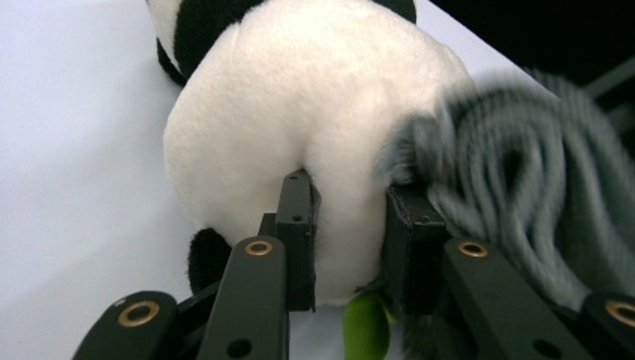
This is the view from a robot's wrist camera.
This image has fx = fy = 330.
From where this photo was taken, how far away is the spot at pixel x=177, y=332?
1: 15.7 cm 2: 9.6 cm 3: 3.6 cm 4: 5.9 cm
4
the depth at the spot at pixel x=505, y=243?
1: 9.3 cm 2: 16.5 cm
1
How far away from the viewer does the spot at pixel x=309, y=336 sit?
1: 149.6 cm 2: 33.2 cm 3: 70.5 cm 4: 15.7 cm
4
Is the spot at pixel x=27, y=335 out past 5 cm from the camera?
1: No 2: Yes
2
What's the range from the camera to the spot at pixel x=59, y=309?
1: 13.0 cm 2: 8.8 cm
1
